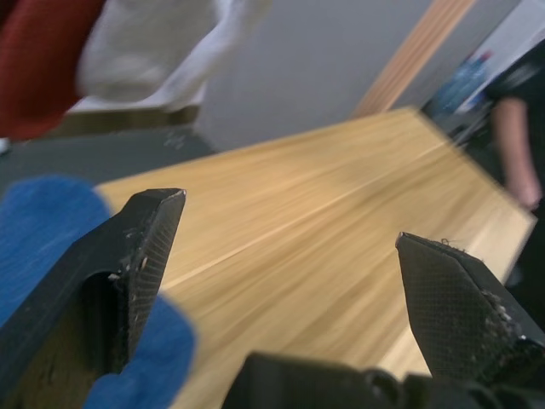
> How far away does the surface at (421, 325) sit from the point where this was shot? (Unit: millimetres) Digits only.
91
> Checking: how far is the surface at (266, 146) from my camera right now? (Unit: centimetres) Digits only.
39.5
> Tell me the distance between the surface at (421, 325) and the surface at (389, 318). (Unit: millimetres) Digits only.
196
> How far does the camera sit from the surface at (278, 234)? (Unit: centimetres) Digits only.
30.6
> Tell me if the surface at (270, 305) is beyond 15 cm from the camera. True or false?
True.
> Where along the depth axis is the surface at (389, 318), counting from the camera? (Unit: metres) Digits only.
0.270
